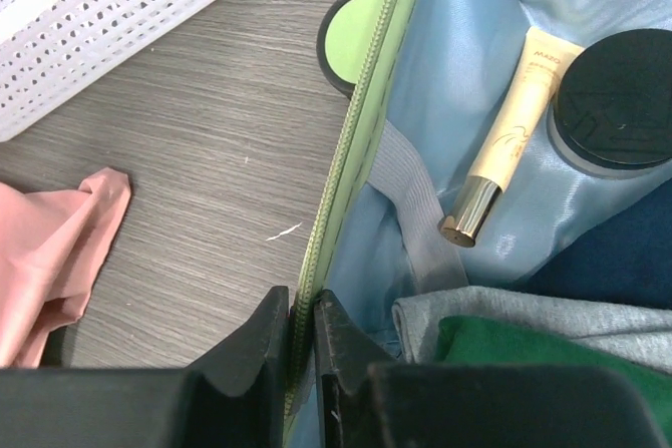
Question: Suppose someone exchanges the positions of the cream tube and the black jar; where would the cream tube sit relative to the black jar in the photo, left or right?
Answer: right

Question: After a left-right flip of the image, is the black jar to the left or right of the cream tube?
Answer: left

